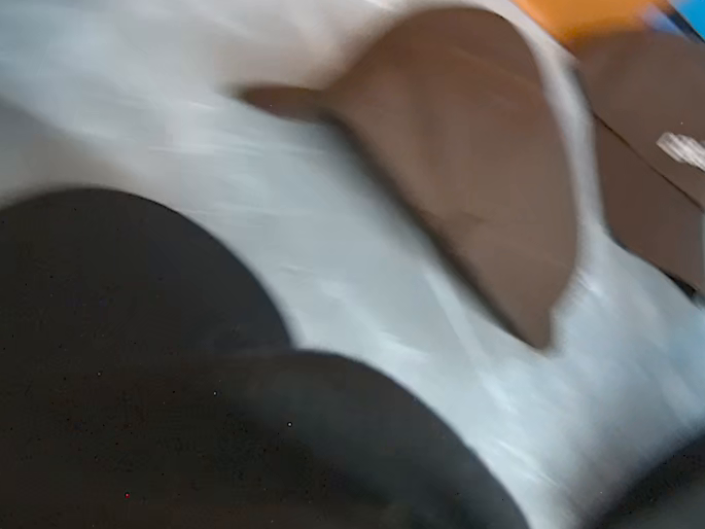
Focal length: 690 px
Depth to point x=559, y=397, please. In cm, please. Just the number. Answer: 39.1
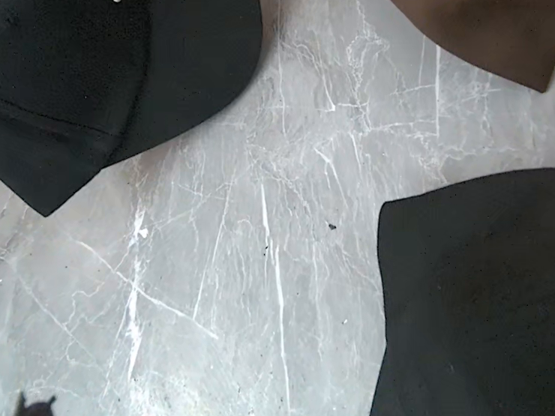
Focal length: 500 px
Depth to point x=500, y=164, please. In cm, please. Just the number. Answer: 27.3
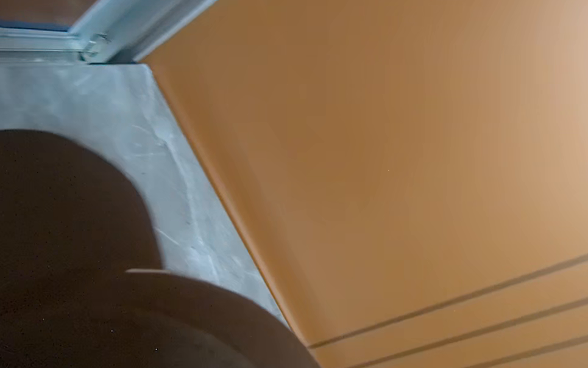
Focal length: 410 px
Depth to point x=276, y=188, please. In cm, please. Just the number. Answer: 39.8
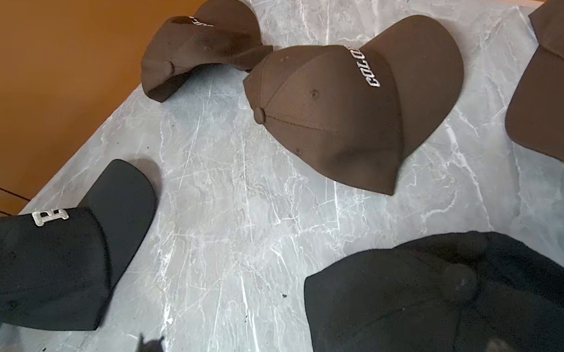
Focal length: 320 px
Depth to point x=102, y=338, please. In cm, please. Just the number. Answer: 39.8
